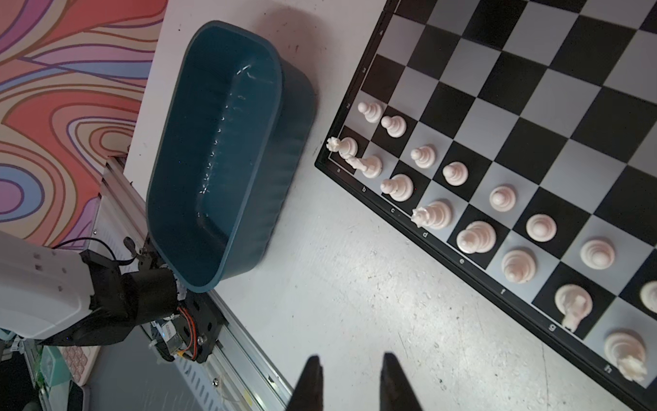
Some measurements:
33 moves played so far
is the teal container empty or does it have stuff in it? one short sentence the teal container looks empty.
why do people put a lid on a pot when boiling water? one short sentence a lid keeps the heat in so the water boils faster.
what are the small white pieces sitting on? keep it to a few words a black and grey chessboard
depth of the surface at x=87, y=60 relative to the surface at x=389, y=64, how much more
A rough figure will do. roughly 274 mm
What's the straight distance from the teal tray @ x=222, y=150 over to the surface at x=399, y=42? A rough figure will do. roughly 259 mm
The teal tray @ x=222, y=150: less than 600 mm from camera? yes
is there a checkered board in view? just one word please yes
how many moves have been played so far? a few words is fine 33 moves
